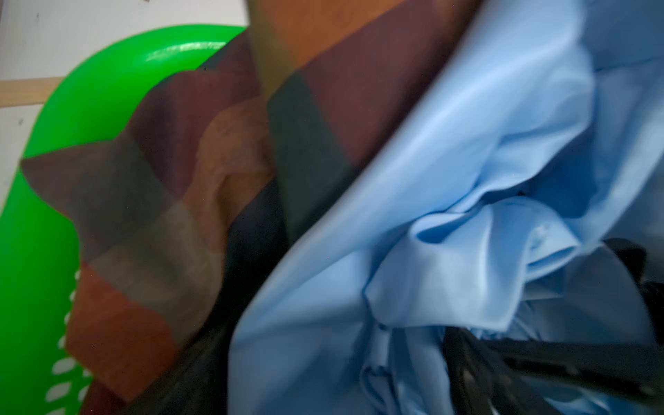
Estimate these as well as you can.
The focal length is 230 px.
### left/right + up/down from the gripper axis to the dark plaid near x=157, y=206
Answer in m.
The in-plane displacement from the gripper axis to the dark plaid near x=157, y=206 amounts to 0.065m left and 0.047m up.

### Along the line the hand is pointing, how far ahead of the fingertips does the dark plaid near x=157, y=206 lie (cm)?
1.6cm more.

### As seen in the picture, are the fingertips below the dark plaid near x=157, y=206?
Yes.

